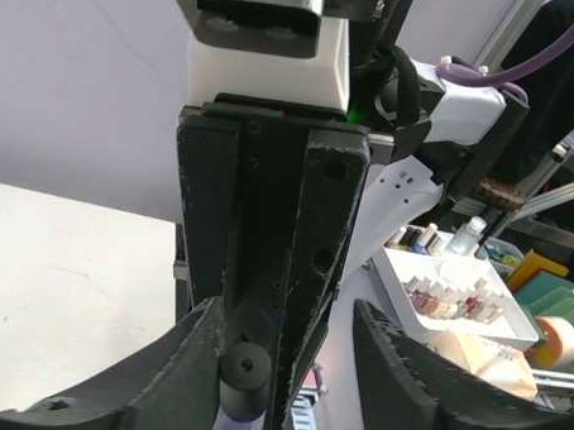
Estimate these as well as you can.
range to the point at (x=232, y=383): 14.1 centimeters
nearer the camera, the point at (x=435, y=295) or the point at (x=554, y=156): the point at (x=435, y=295)
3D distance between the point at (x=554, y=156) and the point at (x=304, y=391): 215.8 centimeters
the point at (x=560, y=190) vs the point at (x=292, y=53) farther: the point at (x=560, y=190)
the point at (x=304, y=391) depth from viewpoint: 60.1 centimeters
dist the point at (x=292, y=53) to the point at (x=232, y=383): 10.9 centimeters
